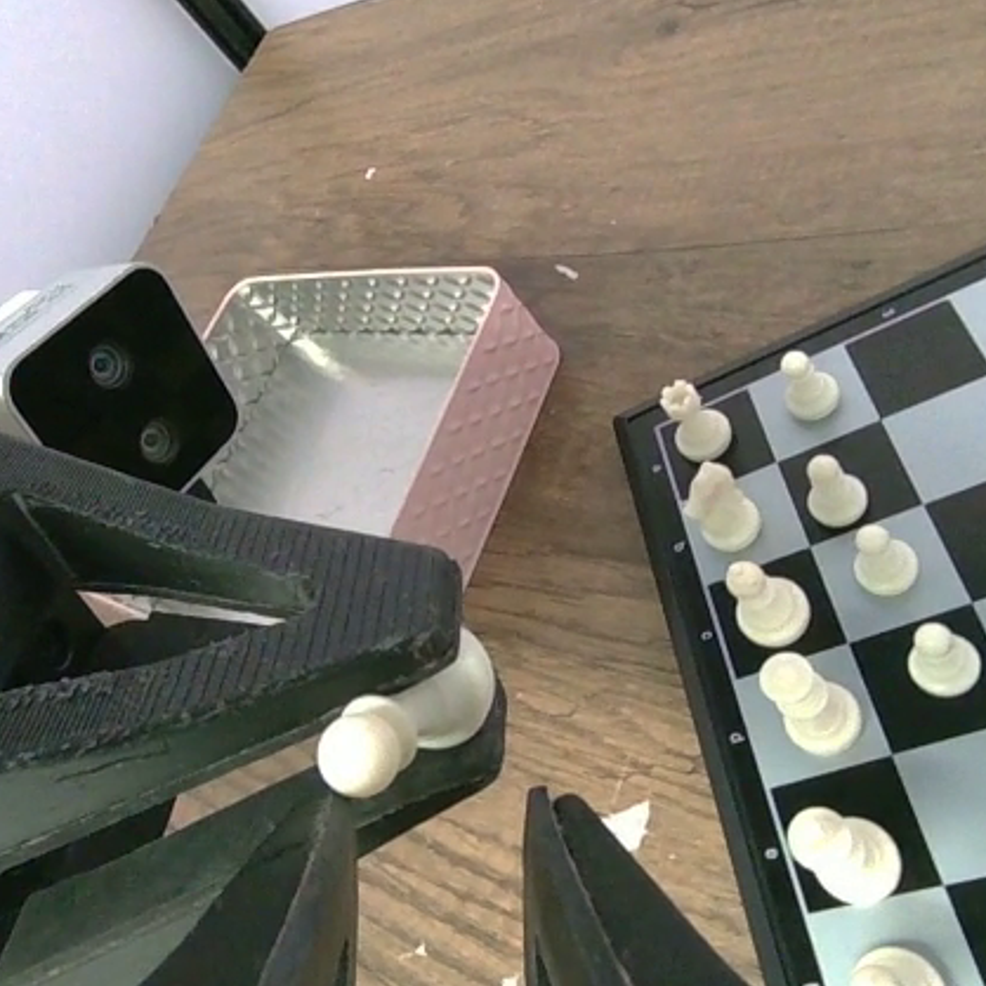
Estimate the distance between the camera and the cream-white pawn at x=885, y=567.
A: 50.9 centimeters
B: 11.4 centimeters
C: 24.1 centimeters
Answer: C
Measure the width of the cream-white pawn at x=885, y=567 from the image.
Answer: 1.6 centimeters
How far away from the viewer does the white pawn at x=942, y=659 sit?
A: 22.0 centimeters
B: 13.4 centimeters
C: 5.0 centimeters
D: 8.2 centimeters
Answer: A
